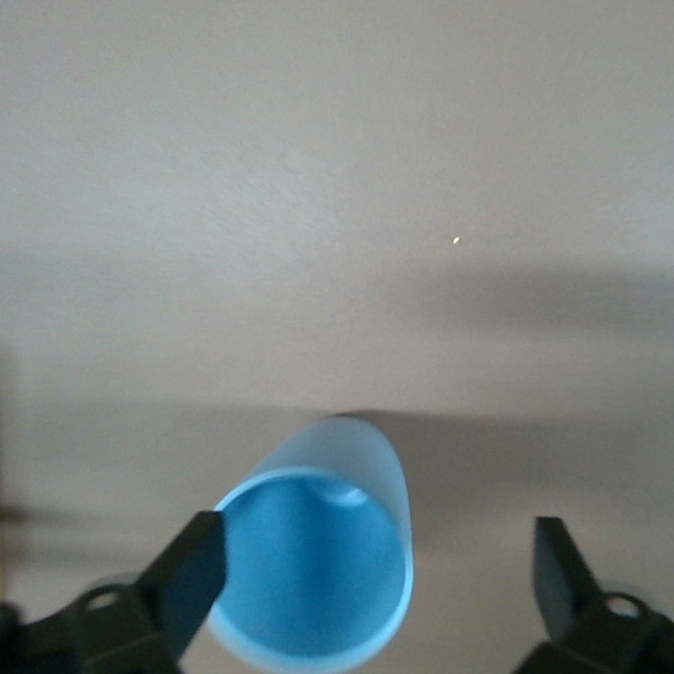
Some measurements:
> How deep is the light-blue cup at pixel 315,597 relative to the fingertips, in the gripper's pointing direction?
54 mm or so.
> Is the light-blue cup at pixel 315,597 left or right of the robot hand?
I'm going with left.
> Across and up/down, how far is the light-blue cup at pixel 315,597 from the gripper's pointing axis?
Shift 30 mm left and 47 mm down.
